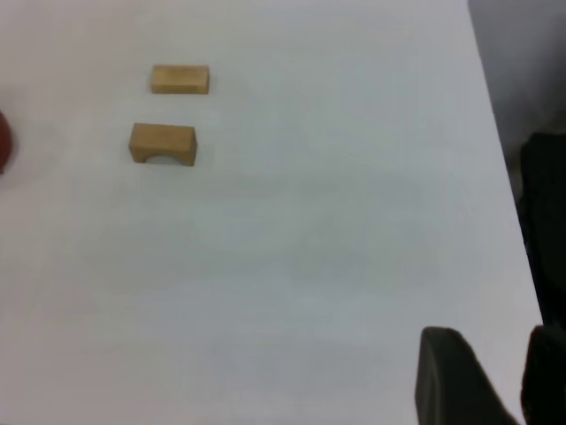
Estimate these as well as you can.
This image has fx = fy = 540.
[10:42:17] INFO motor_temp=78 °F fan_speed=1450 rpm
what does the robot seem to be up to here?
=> probably picking up or stacking blocks
Which sits in front relative to the camera, pixel (451, 95) or pixel (481, 232)?
=> Pixel (481, 232).
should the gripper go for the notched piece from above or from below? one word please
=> above
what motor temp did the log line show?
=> 78 °F
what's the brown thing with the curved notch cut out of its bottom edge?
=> an arch-shaped toy block
i need the depth for pixel (144, 147)
(Unit: centimeters)
=> 53.8 cm.
